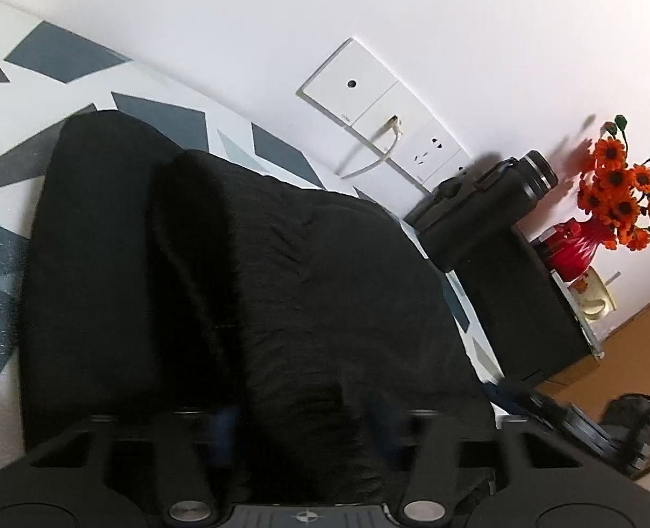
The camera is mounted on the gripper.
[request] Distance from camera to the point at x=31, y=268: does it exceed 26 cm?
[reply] No
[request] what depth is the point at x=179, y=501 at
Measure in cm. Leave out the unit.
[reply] 5.7
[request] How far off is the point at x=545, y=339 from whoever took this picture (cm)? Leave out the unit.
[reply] 57.5
